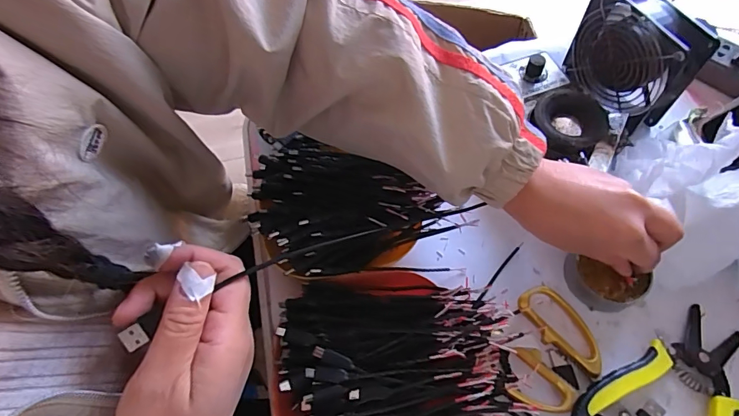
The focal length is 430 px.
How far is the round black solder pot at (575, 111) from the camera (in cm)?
41.1
